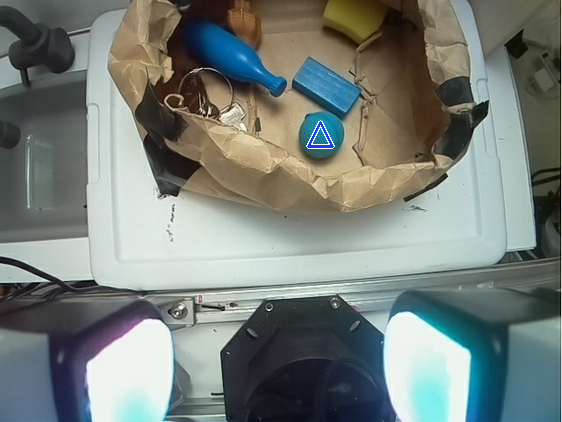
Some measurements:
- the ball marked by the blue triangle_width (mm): 39
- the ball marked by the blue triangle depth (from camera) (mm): 250
